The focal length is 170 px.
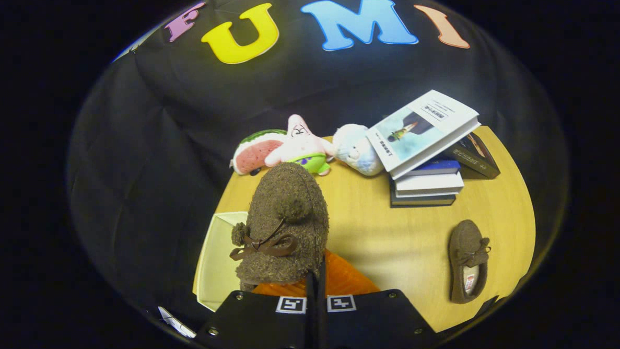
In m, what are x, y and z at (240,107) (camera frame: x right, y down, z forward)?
(-0.318, -0.350, 0.677)

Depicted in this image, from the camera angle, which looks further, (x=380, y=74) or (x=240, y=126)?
(x=240, y=126)

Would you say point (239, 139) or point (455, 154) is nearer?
point (455, 154)

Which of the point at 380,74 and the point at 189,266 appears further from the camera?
the point at 189,266

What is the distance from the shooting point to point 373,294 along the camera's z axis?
0.200 feet

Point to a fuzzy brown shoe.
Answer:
(284, 223)

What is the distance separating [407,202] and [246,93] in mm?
744

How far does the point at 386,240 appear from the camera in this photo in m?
0.341

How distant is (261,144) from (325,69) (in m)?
0.400

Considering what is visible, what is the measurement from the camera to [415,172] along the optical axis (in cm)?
32.8

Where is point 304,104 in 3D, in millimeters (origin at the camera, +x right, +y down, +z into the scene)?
(-24, -326, 646)

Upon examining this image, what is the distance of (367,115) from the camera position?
0.639m

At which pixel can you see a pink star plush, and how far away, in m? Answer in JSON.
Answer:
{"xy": [300, 142], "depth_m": 0.514}

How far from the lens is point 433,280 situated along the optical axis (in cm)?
22.2

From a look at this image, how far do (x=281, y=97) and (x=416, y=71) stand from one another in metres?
0.553

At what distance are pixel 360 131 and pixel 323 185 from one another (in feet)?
0.716

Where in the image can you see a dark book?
[475, 155]

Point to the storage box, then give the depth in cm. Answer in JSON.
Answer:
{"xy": [217, 260], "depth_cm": 32.4}

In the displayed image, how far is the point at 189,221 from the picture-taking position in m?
0.793

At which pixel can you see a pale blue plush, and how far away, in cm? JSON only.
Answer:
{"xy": [356, 148], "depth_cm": 44.7}

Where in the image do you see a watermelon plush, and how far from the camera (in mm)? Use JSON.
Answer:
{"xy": [256, 151], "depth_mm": 606}

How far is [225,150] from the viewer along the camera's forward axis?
91.3 centimetres

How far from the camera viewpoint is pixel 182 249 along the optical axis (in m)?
0.675
